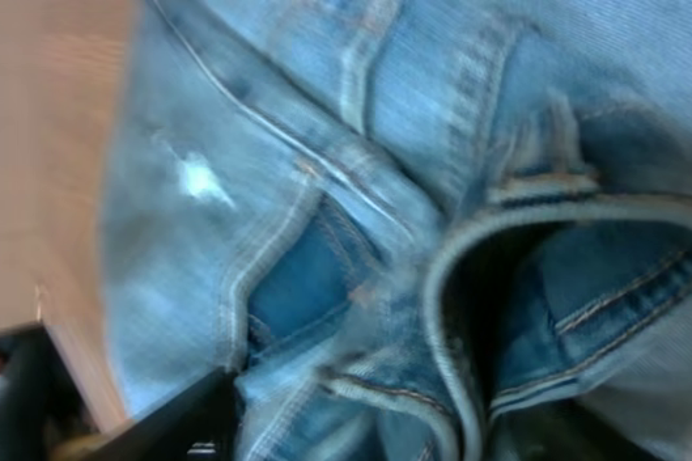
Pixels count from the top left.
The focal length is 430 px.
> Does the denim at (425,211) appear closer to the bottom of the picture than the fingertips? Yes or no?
no
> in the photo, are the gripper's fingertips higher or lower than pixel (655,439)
higher
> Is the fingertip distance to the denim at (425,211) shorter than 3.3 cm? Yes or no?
no
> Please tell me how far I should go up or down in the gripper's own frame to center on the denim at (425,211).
up by 2.6 cm
